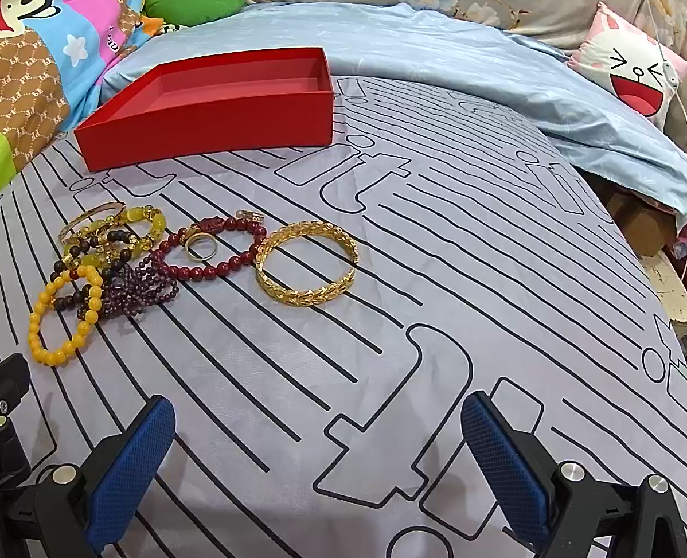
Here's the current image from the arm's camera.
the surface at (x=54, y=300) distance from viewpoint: 16.5cm
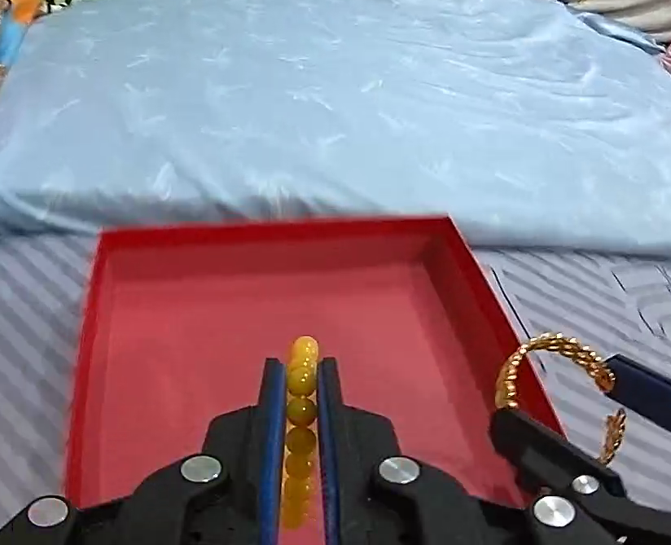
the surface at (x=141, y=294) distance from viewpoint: 32.0cm
